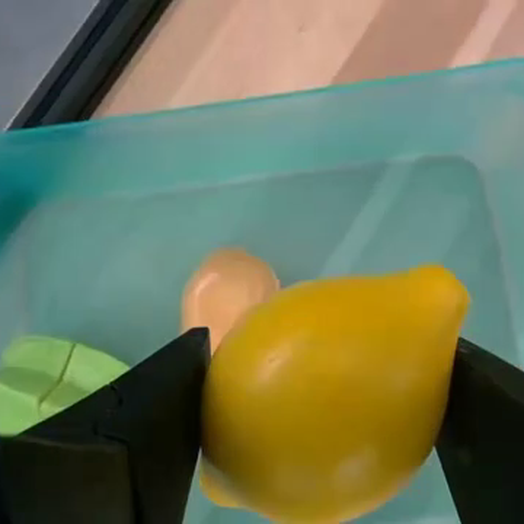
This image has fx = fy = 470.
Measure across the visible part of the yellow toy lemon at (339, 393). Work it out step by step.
True span ≈ 4.3 cm
Opposite edges: (204, 391), (447, 396)
Span in pixels = √((447 - 204)² + (396 - 391)²) = 243 px
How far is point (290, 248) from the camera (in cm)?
22.7
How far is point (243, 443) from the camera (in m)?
0.077
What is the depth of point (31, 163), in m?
0.199
